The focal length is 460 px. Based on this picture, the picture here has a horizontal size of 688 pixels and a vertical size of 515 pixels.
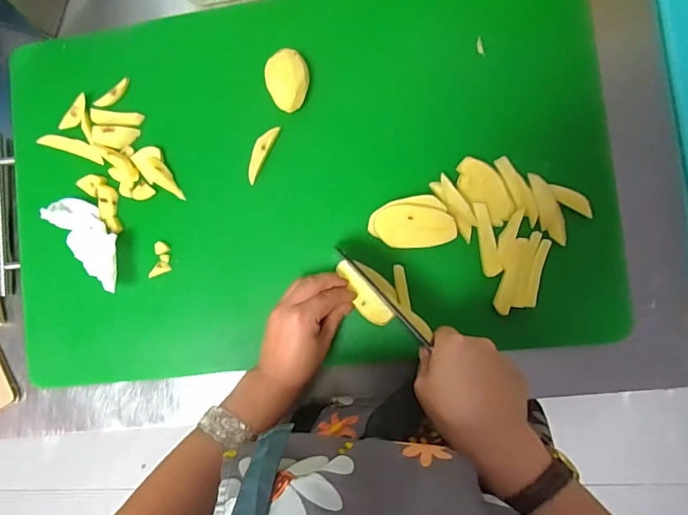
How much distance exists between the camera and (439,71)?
19.58 inches

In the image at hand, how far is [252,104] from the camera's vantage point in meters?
0.509

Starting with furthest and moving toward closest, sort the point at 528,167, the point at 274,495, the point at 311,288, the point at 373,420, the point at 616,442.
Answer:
the point at 616,442, the point at 528,167, the point at 311,288, the point at 373,420, the point at 274,495

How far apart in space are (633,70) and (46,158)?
637 mm

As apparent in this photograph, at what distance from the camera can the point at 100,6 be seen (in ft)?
1.868

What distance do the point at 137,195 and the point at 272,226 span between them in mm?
157

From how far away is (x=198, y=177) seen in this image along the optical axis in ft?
1.652

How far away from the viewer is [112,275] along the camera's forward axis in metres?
0.456

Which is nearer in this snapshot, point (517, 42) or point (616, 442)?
point (517, 42)

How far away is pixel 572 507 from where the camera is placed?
29.5 cm

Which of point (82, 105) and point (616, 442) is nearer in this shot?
point (82, 105)

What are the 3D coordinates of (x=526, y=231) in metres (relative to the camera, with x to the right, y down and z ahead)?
(0.175, -0.024, 0.472)

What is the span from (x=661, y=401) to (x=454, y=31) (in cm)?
122.8

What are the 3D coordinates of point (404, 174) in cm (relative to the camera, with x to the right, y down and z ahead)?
(6.0, -8.5, 49.3)

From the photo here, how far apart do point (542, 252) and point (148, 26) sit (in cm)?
50.0

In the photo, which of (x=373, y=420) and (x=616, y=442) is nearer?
(x=373, y=420)

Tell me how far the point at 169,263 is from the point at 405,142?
0.286 meters

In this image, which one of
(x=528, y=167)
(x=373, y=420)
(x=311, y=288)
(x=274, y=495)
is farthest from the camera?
(x=528, y=167)

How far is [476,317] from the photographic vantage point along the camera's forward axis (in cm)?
47.5

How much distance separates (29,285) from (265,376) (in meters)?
0.310

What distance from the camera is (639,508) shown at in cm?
127.9

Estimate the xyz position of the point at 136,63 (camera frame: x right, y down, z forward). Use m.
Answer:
(-0.245, -0.227, 0.529)

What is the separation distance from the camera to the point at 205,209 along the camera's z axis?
498 millimetres
